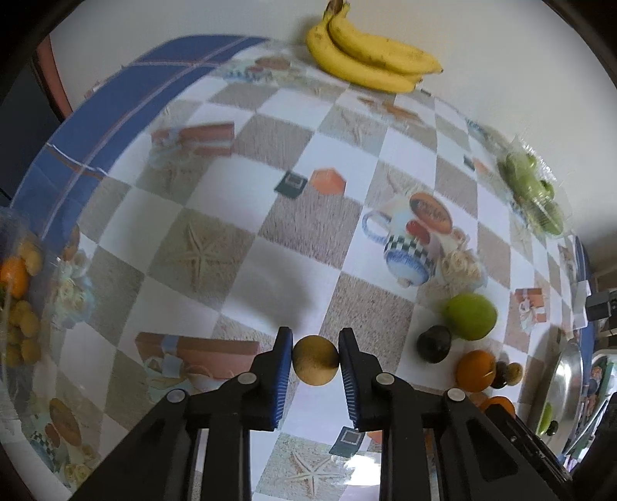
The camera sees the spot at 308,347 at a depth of 10.7 cm.
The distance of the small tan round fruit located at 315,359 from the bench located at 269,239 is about 9.4 cm.
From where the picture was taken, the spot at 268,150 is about 18.5 cm away.
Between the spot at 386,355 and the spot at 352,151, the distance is 18.0 cm.
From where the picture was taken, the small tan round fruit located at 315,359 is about 10.3 cm away.
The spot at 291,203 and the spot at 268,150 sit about 5.9 cm from each other.
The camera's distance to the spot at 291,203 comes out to 17.5 cm.
